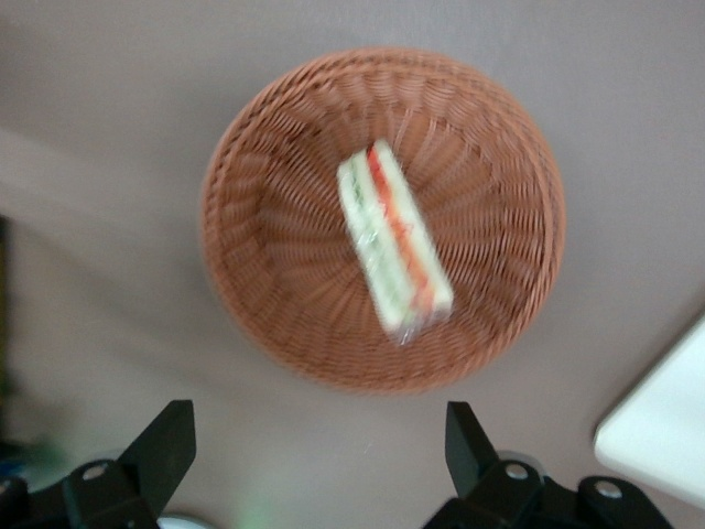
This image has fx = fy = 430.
What is the depth value of pixel (x=513, y=418) in cm? Answer: Pixel (x=513, y=418) is at a depth of 47.2 cm.
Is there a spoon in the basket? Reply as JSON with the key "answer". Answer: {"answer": "no"}
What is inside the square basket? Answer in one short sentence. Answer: The basket is round, not square, and it holds a wrapped sandwich.
Check if pixel (x=597, y=471) is closer to camera than pixel (x=521, y=483). Answer: No
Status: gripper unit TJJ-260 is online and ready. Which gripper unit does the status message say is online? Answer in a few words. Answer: Unit TJJ-260
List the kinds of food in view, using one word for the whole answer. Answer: Sandwich
Compute the depth of pixel (x=72, y=360) in camera coordinates. In cm, please. Answer: Pixel (x=72, y=360) sits 50.0 cm from the camera.
Identify the one closer to the camera: pixel (x=106, y=313) or the basket seen at (x=274, y=319). Answer: Pixel (x=106, y=313) and the basket seen at (x=274, y=319) differ in depth, and the closer of them is the basket seen at (x=274, y=319).
